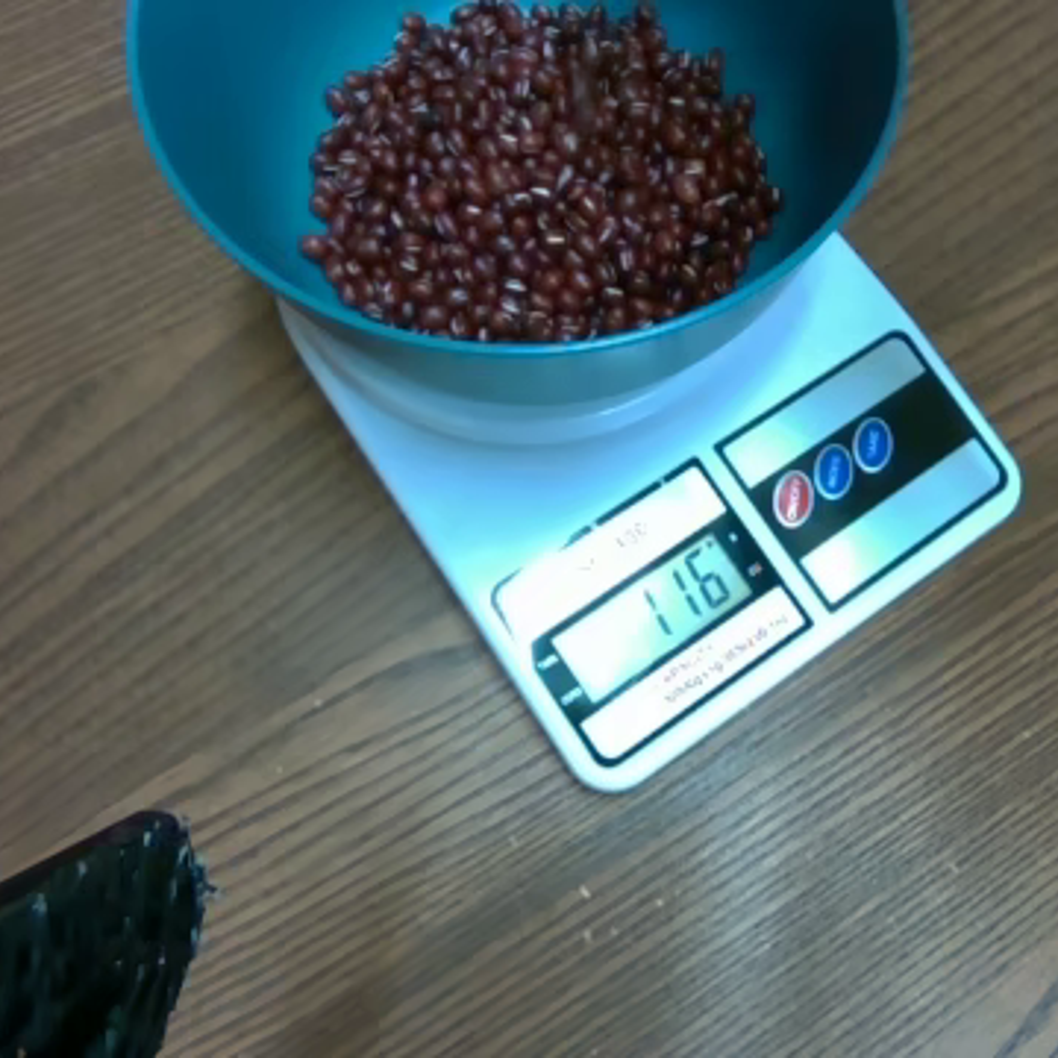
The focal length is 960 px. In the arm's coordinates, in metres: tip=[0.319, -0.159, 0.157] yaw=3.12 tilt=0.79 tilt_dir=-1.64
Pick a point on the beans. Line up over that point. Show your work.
Beans: pixel (530, 163)
Where the gripper would land: (627, 865)
Error right in the image ≈ -0.031 m
Error up in the image ≈ 0.169 m
Image right, in the arm's axes = (cos(yaw), sin(yaw)) = (cos(3.12), sin(3.12)) = (-1.000, 0.022)
Image up, in the arm's axes = (-sin(yaw), cos(yaw)) = (-0.022, -1.000)
Move = error right × image right + error up × image up = -0.031 × (-1.000, 0.022) + 0.169 × (-0.022, -1.000) = (0.027, -0.170) m
Target = tip + move = (0.319, -0.159) + (0.027, -0.170) = (0.346, -0.329) m
Length of the move = √(0.027² + (-0.170)²) = 0.172 m
Already lined up (within 0.02 m)? 0.172 ≥ 0.02, so no
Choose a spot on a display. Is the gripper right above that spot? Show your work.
Display: pixel (668, 598)
Where the gripper would land: (627, 865)
Error right in the image ≈ 0.009 m
Error up in the image ≈ 0.067 m
Image right, in the arm's axes = (cos(yaw), sin(yaw)) = (cos(3.12), sin(3.12)) = (-1.000, 0.022)
Image up, in the arm's axes = (-sin(yaw), cos(yaw)) = (-0.022, -1.000)
Move = error right × image right + error up × image up = 0.009 × (-1.000, 0.022) + 0.067 × (-0.022, -1.000) = (-0.010, -0.067) m
Target = tip + move = (0.319, -0.159) + (-0.010, -0.067) = (0.309, -0.226) m
Length of the move = √((-0.010)² + (-0.067)²) = 0.068 m
Lined up (within 0.02 m)? 0.068 ≥ 0.02, so no
